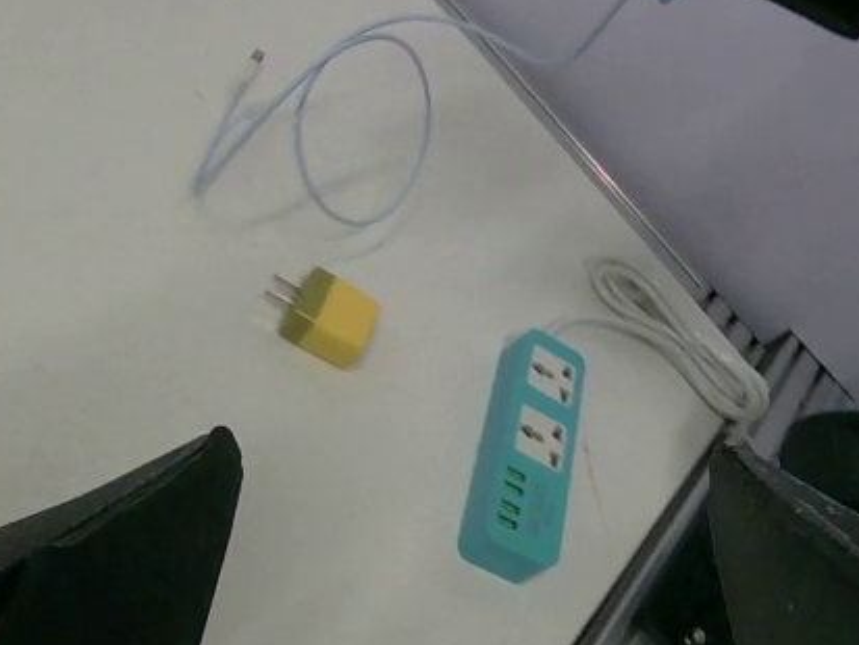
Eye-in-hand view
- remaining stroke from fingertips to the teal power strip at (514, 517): 13.8 cm.
